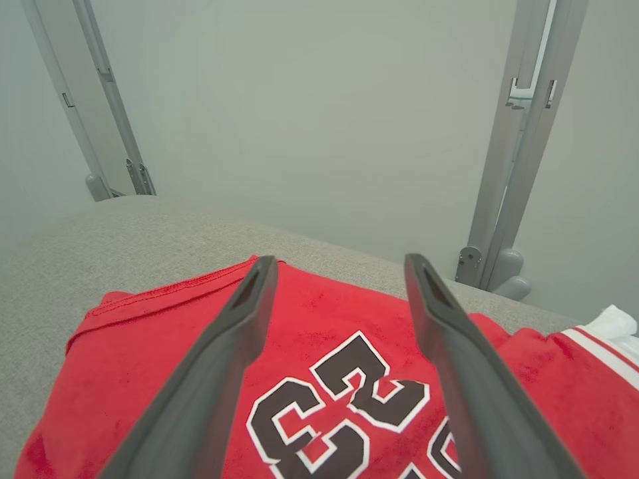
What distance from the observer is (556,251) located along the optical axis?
46.9 centimetres

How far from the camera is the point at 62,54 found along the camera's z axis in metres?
0.764

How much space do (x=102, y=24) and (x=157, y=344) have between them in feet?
2.765

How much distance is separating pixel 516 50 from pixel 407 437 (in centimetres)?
42.0

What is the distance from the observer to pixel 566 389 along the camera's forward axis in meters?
0.182

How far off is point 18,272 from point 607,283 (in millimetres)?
723

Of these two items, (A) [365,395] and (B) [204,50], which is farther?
(B) [204,50]

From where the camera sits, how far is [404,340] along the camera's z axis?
219mm

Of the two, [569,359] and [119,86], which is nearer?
[569,359]

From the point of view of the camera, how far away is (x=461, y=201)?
1.667ft

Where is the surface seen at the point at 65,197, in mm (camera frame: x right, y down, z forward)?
(-609, -101, 785)

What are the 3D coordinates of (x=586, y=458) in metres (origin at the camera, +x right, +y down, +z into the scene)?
(0.131, 0.107, 0.151)

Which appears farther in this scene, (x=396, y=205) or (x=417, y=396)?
(x=396, y=205)

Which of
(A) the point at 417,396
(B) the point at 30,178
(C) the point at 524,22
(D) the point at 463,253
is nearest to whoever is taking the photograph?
(A) the point at 417,396

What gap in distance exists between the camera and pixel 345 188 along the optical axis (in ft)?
1.988

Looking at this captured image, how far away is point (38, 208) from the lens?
2.434ft

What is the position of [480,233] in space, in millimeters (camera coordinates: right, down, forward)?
(260, -8, 521)

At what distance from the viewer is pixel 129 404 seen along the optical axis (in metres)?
0.185

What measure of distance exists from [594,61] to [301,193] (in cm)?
48.1

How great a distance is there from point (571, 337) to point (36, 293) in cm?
43.2

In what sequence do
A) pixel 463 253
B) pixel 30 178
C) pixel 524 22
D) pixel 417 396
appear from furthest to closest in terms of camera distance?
pixel 30 178
pixel 463 253
pixel 524 22
pixel 417 396

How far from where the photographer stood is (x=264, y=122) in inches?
24.42

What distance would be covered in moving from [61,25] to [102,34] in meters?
0.101
